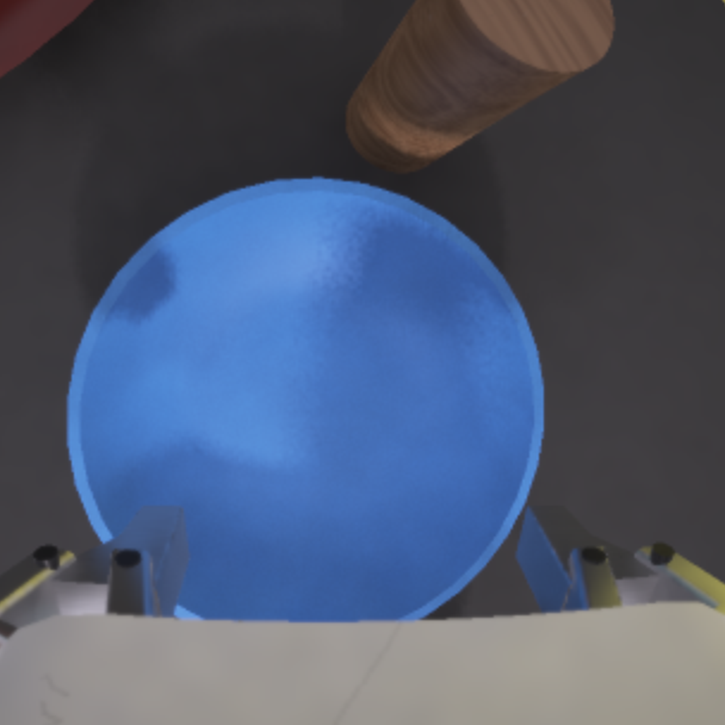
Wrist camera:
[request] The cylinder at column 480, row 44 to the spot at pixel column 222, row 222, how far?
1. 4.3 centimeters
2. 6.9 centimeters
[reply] 2
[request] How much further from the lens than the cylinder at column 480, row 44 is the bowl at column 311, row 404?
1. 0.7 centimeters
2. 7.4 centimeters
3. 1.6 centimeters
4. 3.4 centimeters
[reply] 2
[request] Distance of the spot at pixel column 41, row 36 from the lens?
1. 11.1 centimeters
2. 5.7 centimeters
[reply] 1
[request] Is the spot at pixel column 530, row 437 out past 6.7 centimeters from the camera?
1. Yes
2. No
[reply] 1
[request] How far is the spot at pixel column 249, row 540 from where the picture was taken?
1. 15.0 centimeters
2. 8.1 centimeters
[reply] 1
